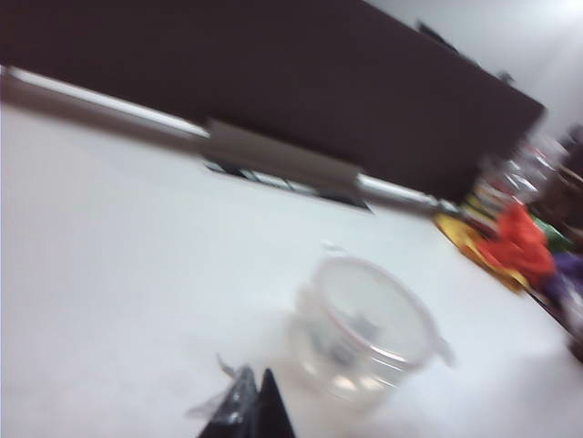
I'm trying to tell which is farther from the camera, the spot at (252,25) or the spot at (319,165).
spot at (319,165)

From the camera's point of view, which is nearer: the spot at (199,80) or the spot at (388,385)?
spot at (388,385)

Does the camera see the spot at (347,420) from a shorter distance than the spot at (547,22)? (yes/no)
Yes

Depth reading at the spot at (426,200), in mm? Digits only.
1081

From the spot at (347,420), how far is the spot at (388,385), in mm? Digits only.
76

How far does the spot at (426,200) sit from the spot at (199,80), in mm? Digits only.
651

